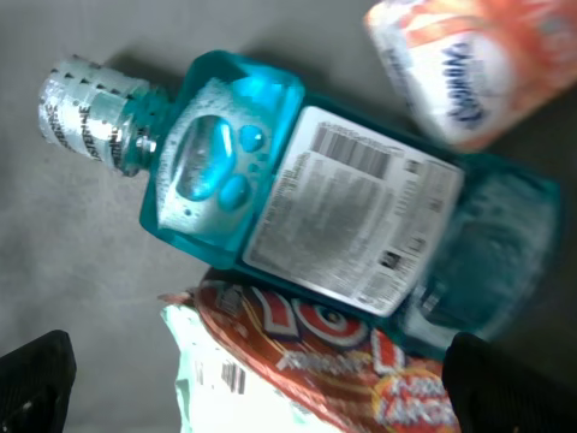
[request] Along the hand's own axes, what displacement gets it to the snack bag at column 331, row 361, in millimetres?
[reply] Right: 27 millimetres; down: 30 millimetres; forward: 27 millimetres
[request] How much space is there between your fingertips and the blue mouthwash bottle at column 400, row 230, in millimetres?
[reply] About 65 millimetres
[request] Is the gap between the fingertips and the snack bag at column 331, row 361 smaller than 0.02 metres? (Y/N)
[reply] N
